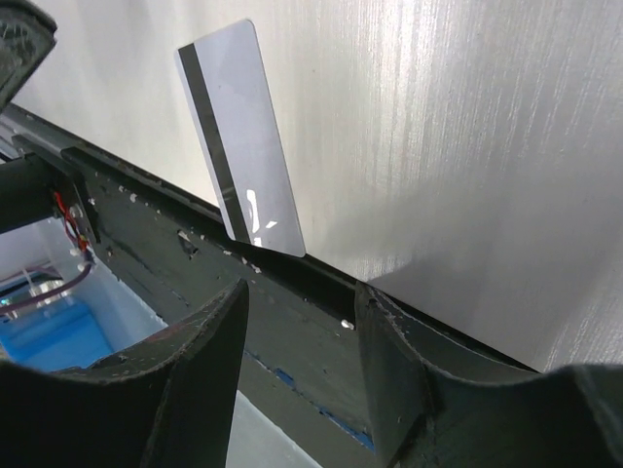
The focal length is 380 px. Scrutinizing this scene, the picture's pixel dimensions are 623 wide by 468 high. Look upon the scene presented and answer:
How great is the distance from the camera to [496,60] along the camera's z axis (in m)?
0.077

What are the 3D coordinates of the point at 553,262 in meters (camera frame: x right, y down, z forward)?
(0.055, 0.006, 0.086)

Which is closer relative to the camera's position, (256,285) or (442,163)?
(442,163)

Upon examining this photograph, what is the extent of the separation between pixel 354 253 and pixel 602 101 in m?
0.080

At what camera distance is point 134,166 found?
0.812 ft

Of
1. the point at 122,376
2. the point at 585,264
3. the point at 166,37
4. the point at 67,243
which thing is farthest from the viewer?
the point at 67,243

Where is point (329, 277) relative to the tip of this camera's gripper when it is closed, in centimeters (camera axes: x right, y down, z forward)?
(1.1, -0.4, 0.6)

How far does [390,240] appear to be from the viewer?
11.8 cm

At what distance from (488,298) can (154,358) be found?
0.274ft

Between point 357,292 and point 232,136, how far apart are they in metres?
0.079

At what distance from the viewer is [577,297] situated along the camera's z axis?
0.086 metres

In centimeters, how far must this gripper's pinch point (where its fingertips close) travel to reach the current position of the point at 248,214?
4.3

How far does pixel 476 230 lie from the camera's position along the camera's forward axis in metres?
0.097

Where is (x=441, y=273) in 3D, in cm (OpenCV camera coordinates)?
(3.8, 1.0, 11.0)

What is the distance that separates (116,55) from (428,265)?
7.36 inches

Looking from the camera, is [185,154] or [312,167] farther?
[185,154]

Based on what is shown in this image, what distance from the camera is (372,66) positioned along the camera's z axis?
0.320 ft

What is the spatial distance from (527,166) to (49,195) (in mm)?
420

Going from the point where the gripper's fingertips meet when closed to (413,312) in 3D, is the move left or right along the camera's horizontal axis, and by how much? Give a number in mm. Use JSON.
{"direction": "right", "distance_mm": 37}

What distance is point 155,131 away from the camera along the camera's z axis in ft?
0.651

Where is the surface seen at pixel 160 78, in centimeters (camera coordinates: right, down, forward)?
(-6.9, -7.2, 17.3)

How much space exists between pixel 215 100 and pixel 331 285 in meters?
0.087

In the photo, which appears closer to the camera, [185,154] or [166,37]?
[166,37]

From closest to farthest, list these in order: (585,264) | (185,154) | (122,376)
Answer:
(122,376)
(585,264)
(185,154)

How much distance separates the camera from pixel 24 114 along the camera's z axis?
38.6cm

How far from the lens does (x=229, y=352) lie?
0.357 feet

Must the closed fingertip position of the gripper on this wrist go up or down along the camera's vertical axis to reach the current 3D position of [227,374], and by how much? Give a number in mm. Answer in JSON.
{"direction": "down", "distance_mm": 18}
